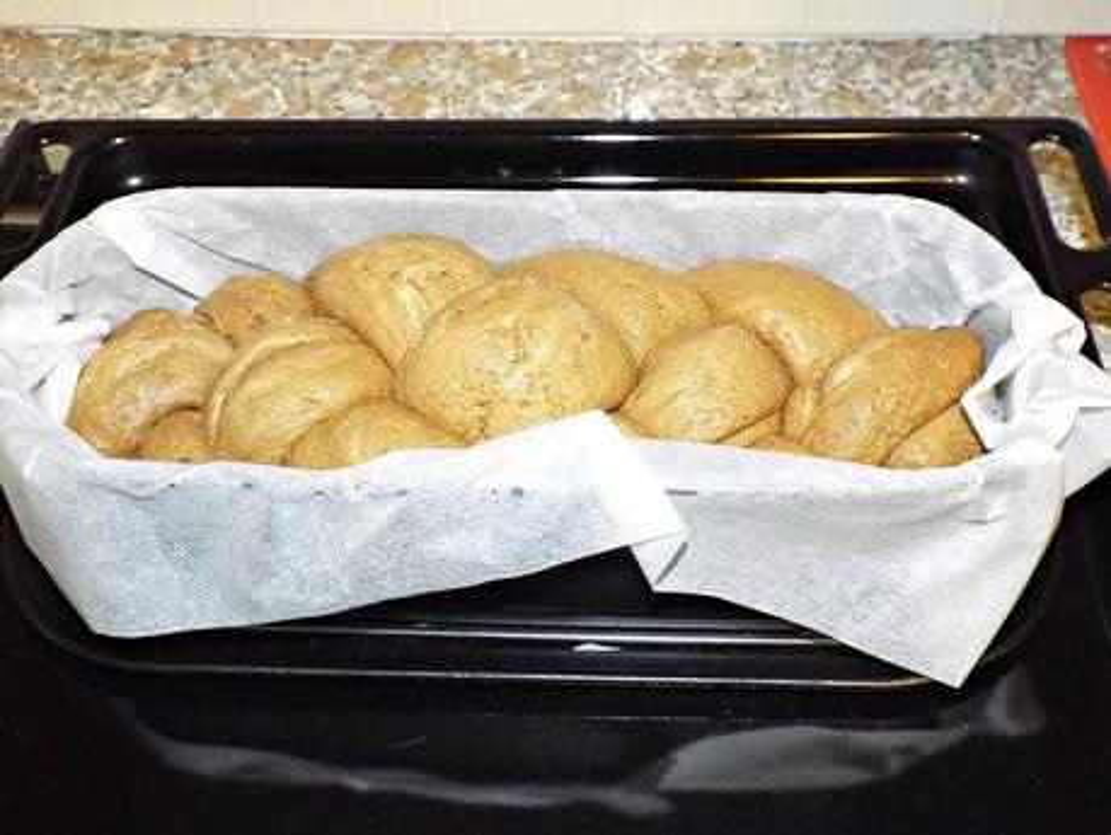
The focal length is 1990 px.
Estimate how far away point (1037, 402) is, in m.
0.685
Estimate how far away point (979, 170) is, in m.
0.827
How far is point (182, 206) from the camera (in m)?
0.791
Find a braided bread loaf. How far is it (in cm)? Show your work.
Location: (526, 359)
Opposite edges: (83, 373), (976, 359)
Span in pixels = sqrt((976 - 83)^2 + (373 - 359)^2) = 893 px
True span: about 32.0 cm
Depth = focal length * true span / span in pixels = 1990 * 32.0 / 893 = 71.3 cm
